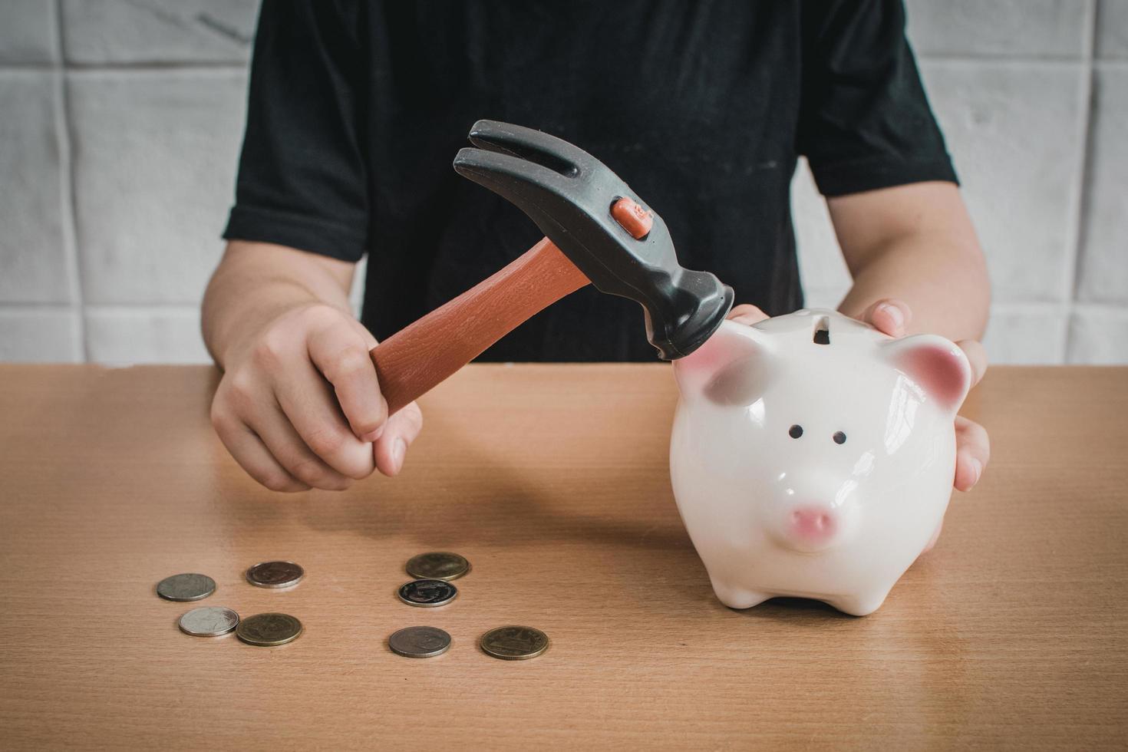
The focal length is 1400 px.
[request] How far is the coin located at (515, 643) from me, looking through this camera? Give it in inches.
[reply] 20.0
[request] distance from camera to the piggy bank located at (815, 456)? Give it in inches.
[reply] 19.7
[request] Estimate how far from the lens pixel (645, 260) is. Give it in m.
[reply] 0.496
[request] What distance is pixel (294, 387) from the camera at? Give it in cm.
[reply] 60.4
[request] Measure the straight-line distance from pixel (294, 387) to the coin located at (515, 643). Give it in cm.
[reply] 16.5
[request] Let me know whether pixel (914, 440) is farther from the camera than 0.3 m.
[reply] Yes.
